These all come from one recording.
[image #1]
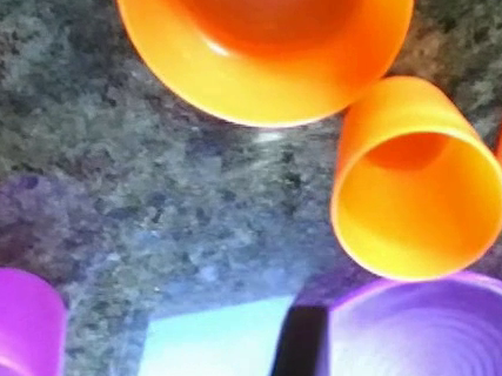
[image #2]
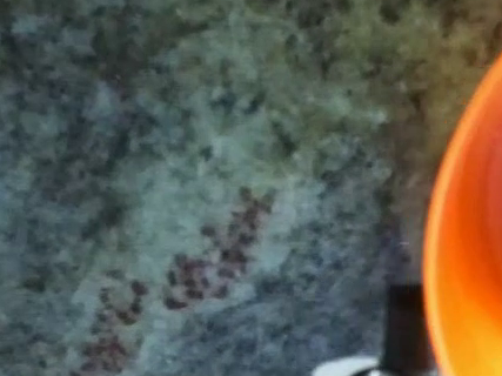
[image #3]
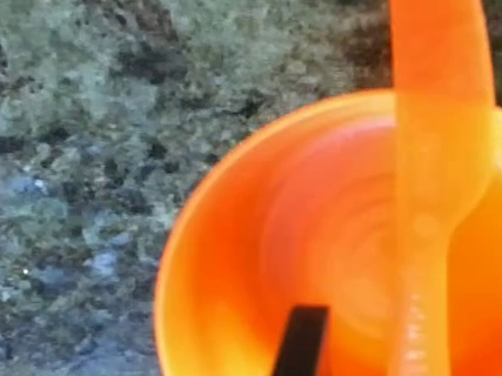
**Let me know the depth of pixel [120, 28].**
~0.324 meters

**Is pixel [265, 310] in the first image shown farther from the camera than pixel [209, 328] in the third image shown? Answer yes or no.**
yes

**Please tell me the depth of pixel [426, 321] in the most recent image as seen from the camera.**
~0.196 meters

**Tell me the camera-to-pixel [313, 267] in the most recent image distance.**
~0.238 meters

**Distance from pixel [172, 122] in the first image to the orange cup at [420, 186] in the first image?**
~0.127 meters

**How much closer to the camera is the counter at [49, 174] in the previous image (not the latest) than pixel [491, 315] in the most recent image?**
0.045 meters

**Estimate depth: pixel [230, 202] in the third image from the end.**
~0.465 meters

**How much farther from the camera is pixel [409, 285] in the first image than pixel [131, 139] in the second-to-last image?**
0.285 meters

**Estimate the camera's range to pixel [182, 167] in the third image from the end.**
~0.455 meters

